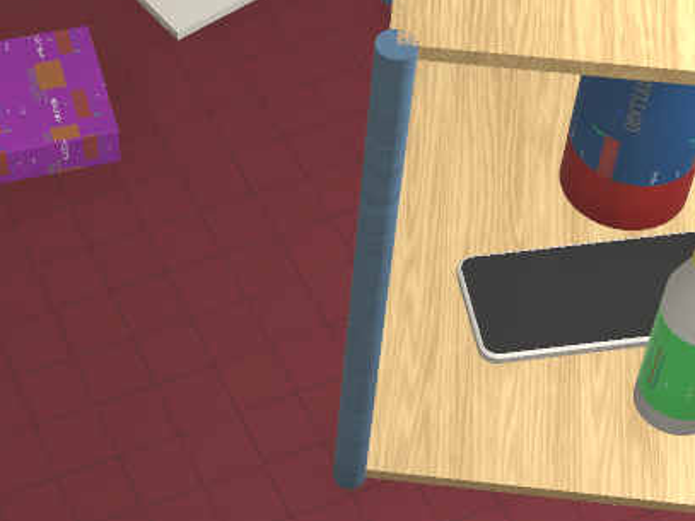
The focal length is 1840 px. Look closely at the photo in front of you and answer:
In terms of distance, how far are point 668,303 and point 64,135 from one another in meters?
0.37

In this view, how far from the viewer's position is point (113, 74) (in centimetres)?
114.4

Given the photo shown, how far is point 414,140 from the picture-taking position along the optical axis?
1114 mm

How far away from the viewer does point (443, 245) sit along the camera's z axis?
41.94 inches

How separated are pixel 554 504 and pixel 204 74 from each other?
36.0 centimetres

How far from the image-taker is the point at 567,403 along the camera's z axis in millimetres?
1003

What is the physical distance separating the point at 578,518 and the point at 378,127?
30.8 cm

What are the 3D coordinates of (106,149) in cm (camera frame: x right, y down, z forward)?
(-14.3, -6.6, 108.8)

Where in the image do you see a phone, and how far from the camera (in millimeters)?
[569, 296], 1037 millimeters

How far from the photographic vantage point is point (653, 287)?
1.04 metres

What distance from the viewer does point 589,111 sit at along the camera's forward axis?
1.03m

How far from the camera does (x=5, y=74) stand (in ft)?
3.61

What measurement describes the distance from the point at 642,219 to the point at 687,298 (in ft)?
0.52

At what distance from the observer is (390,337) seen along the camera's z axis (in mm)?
1023

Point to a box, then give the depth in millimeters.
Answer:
(41, 105), 1088 millimeters

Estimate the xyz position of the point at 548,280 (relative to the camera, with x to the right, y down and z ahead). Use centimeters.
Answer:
(11.3, 1.1, 104.3)
